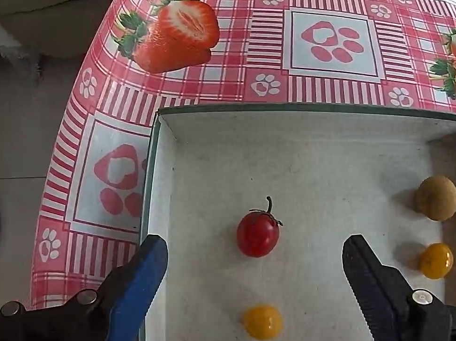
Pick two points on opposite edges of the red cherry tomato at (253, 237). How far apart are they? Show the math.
Actual size ≈ 2.4 cm
Endpoints: (240, 250), (274, 217)
Size in the image = √((274 - 240)² + (250 - 217)²) = 47 px
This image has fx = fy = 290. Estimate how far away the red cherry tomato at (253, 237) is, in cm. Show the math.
Depth = focal length × actual size / size in the image = 290 × 2.4 / 47 = 14.8 cm
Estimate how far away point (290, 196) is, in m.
0.163
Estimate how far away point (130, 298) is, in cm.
7.6
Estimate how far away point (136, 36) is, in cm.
18.4
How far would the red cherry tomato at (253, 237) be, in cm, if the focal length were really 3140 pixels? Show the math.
Depth = focal length × actual size / size in the image = 3140 × 2.4 / 47 = 160.3 cm
